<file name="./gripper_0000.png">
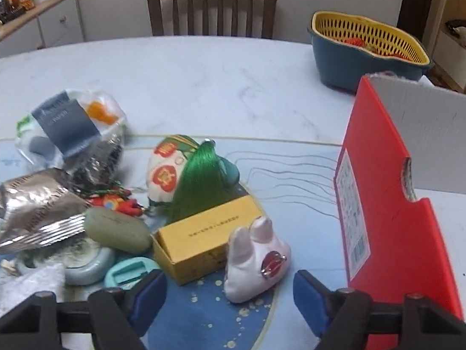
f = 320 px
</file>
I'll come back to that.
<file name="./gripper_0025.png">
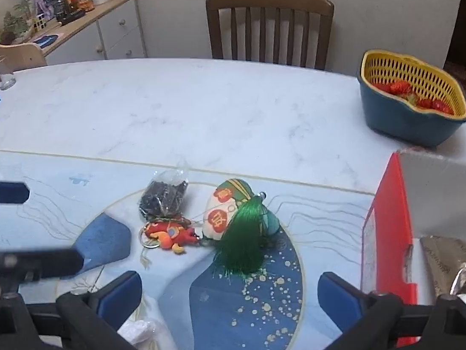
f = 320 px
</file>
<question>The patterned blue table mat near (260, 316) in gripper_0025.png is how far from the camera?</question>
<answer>26.7 cm</answer>
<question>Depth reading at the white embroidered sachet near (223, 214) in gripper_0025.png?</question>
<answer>29.5 cm</answer>
